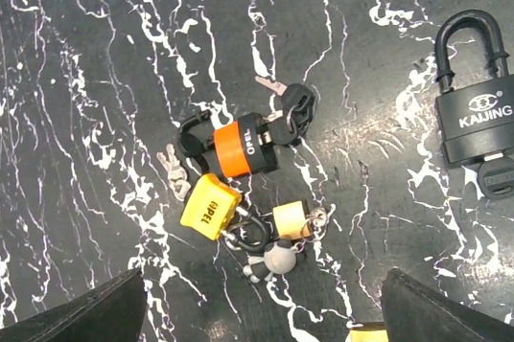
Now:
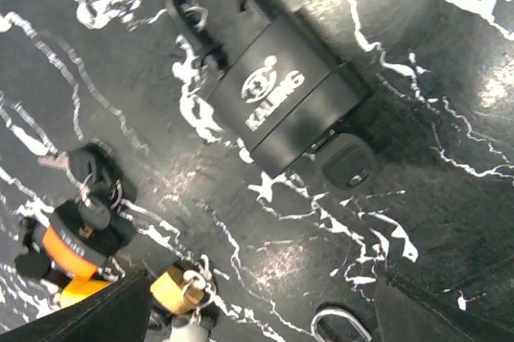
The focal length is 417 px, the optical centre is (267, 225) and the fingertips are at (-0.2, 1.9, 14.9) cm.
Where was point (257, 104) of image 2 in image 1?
[475, 113]
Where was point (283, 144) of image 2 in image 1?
[477, 143]
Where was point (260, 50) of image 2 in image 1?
[493, 85]
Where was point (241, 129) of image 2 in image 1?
[452, 123]
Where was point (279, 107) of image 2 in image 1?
[487, 121]
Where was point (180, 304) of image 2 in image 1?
[296, 230]
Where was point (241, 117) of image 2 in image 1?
[458, 115]
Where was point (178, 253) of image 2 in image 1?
[313, 194]
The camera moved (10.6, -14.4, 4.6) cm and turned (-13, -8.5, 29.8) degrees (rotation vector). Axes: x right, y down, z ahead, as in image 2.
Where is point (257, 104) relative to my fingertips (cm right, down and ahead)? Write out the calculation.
Same point in image 1: (475, 113)
Lens distortion: small
Without the rotation = (475, 113) rotated by (13, 8.5, -29.8) degrees = (458, -139)
Parallax in y = -139 - 104 = -243 px
Pixels from centre = -139 - 225 = -364 px
Depth = (focal length * move down - pixels from centre * move ahead) / parallax = (417 * (-14.4) - (-364) * 4.6) / (-243) = (-6004.8 - (-1674.4)) / (-243) = -4330.4 / (-243) = 17.8 cm
Right of the camera = (x - centre x) * depth / focal length = (257 - 267) * 17.8 / 417 = -0.4 cm
Down from the camera = (y - centre y) * depth / focal length = (104 - 225) * 17.8 / 417 = -5.2 cm
From the fingertips = (right, down, depth) - fingertips = (-0.4, -5.2, 17.8) - (-0.2, 1.9, 14.9) = (-0.2, -7.1, 2.9) cm
Between the fingers? no
